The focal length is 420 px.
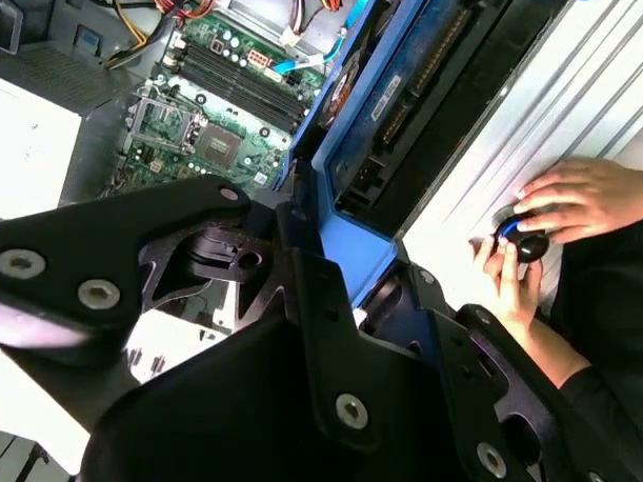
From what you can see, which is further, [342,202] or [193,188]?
[342,202]

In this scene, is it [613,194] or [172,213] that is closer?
[172,213]

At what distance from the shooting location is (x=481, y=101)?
0.386 feet

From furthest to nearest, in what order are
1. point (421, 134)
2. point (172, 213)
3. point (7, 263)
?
1. point (421, 134)
2. point (172, 213)
3. point (7, 263)

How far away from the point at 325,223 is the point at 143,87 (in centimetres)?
37.5

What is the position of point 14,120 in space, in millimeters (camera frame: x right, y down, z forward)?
(-225, -88, 300)

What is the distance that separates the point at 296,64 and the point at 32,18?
24.2 cm

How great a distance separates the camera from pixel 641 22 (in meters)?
0.43

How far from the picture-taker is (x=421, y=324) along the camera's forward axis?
10.4 cm

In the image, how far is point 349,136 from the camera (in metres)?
0.15

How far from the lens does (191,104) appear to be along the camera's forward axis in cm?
43.4

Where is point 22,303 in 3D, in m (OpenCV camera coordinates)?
(-0.043, 0.009, 0.059)

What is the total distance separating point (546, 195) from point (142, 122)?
46.2cm

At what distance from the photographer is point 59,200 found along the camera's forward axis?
33.6 centimetres

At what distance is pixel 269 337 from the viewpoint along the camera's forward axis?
3.11 inches

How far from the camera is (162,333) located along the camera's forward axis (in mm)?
602

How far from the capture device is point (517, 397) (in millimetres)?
103

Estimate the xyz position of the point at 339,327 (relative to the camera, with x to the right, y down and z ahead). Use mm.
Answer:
(3, 17, 81)

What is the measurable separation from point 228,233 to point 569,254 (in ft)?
2.79

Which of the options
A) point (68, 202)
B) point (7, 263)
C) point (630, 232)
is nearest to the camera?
point (7, 263)

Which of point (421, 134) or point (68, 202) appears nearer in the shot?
point (421, 134)

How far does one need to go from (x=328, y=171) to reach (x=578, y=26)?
17.06 inches

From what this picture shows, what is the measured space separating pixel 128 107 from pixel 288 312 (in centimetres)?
40.1
